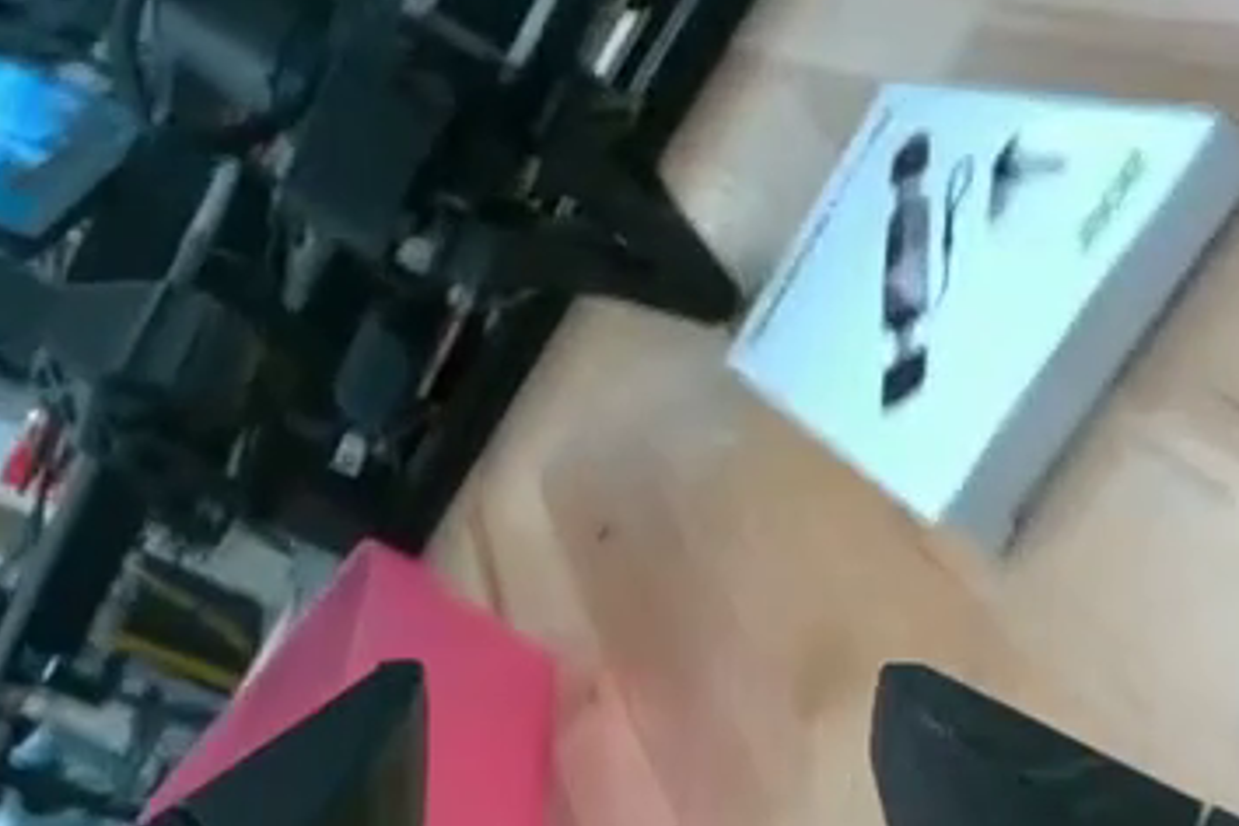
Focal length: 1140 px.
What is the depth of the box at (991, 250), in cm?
21.8
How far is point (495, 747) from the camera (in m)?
0.331
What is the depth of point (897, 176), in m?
0.267
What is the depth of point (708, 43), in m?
0.457
